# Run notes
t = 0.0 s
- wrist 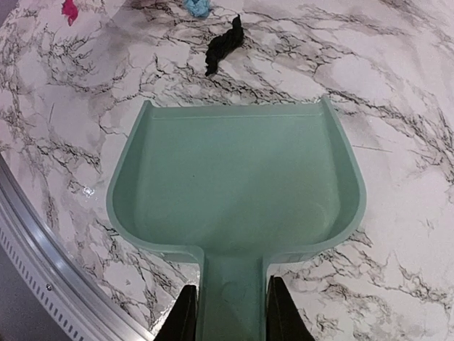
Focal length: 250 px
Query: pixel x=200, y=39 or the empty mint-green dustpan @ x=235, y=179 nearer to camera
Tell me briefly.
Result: The empty mint-green dustpan @ x=235, y=179, it seems.
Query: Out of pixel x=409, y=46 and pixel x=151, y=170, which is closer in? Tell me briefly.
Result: The closer one is pixel x=151, y=170.
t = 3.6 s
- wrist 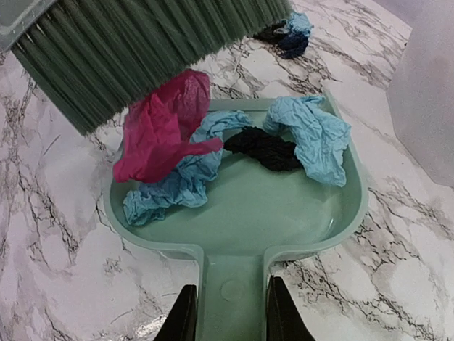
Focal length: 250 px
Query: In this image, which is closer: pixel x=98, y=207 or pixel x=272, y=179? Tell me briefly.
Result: Looks like pixel x=272, y=179.
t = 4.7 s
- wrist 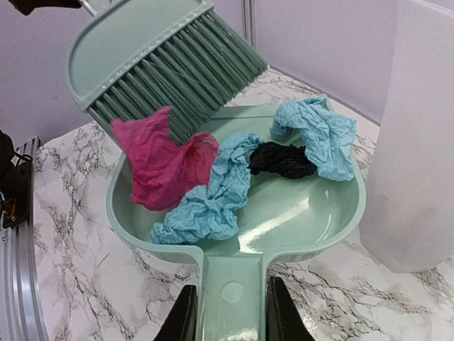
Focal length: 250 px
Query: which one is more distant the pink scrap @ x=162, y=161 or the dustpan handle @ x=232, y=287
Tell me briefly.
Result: The pink scrap is more distant.
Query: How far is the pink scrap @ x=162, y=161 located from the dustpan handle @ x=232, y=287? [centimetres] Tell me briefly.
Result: It comes to 7.1 cm.
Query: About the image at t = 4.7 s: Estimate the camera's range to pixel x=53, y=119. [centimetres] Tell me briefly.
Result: It's about 57.4 cm away.
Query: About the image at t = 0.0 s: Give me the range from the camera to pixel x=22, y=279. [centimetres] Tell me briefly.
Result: The depth is 27.2 cm.
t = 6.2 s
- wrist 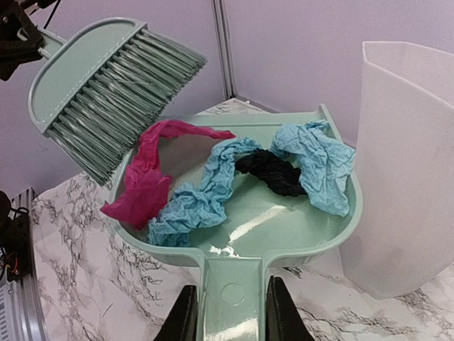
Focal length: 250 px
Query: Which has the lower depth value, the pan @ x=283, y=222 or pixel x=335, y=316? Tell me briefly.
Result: The pan @ x=283, y=222, I think.
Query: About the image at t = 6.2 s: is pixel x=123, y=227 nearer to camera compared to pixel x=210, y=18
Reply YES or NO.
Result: YES
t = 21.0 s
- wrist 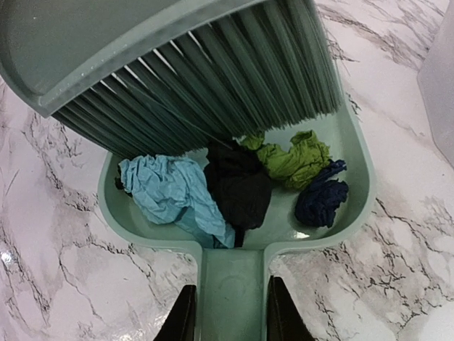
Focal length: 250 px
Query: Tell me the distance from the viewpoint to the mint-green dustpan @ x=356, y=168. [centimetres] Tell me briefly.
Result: About 12.2 cm from the camera.
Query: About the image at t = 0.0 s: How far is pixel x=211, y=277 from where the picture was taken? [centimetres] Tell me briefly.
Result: Estimated at 9.8 cm.
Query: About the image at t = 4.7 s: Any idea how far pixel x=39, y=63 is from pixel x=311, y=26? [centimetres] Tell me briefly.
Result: I get 70.4 cm.
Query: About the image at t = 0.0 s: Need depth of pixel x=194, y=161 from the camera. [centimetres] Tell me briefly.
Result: The depth is 16.2 cm.
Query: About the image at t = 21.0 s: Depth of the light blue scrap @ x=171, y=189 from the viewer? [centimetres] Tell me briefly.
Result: 10.9 cm from the camera.
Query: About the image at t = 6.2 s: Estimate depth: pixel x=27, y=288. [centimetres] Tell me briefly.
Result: About 33.3 cm from the camera.
